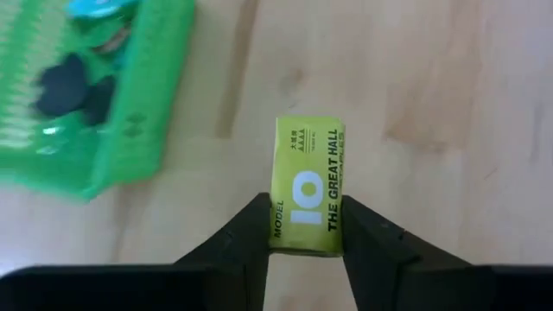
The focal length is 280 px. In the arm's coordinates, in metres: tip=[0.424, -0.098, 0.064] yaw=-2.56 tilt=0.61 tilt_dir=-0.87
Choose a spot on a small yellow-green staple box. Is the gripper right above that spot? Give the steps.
Small yellow-green staple box: pixel (308, 181)
Spot straight below the gripper: (304, 206)
Gap right in the image ≈ 0.001 m
Gap up in the image ≈ 0.007 m
Image right, in the arm's axes = (cos(yaw), sin(yaw)) = (cos(-2.56), sin(-2.56)) = (-0.836, -0.549)
Image up, in the arm's axes = (-sin(yaw), cos(yaw)) = (0.549, -0.836)
Move = gap right * image right + gap up * image up = 0.001 * (-0.836, -0.549) + 0.007 * (0.549, -0.836) = (0.003, -0.006) m
New position = tip + move = (0.424, -0.098) + (0.003, -0.006) = (0.427, -0.104) m
Length of the move = sqrt(0.003^2 + (-0.006)^2) = 0.007 m
Lined up (within 0.02 m)? 0.007 < 0.02, so yes
